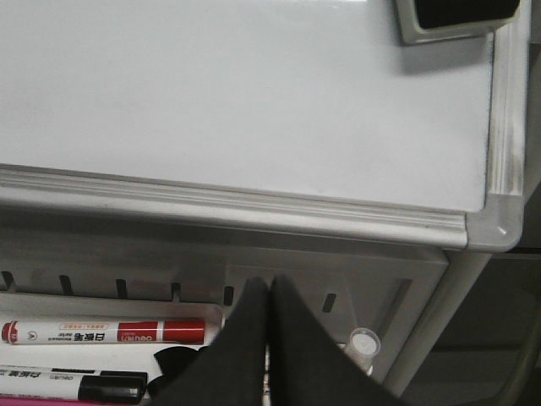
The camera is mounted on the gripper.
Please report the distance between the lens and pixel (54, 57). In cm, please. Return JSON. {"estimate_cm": 20.1}
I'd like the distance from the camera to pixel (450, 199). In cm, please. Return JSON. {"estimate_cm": 21.4}
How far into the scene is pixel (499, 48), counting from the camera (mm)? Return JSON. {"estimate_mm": 222}
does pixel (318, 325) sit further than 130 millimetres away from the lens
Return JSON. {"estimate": false}
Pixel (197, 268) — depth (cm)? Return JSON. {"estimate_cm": 29.1}
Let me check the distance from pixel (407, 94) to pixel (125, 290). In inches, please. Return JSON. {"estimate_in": 9.4}
